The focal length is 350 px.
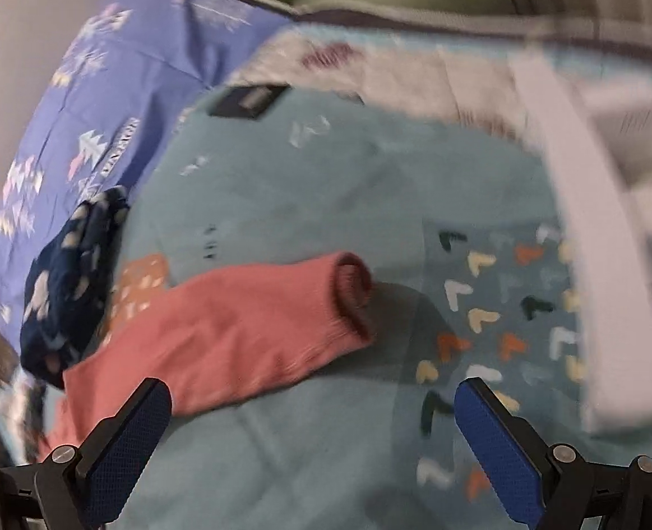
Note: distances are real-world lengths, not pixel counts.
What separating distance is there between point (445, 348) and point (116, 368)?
266 millimetres

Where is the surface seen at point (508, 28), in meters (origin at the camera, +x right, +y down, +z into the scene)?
(0.221, -0.286, 0.300)

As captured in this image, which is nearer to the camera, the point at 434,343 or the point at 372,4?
the point at 434,343

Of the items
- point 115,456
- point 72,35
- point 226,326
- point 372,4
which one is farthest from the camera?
point 72,35

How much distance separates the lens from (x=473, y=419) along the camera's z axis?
93mm

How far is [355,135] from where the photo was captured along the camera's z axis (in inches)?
11.07

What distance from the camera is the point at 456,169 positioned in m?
0.207

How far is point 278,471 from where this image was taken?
0.138m

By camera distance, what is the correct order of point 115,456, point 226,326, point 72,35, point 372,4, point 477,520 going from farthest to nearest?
1. point 72,35
2. point 372,4
3. point 226,326
4. point 477,520
5. point 115,456

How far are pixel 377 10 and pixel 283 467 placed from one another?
25.15 inches

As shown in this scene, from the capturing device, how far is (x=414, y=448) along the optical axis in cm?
12.5

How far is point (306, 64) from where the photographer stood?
1.413 feet

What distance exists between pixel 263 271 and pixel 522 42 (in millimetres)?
344

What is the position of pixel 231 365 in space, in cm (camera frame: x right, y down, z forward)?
(-5.1, 5.4, 17.8)

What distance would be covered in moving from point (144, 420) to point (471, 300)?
0.476 feet

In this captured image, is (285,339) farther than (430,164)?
No

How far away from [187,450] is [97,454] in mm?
125

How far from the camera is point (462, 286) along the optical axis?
0.161m

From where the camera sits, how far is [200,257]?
266 millimetres

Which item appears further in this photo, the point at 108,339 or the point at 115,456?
the point at 108,339

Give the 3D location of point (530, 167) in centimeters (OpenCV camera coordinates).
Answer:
(12.5, -6.0, 17.9)

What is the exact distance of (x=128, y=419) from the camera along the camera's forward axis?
0.077 m

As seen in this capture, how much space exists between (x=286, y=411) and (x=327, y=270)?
73 millimetres
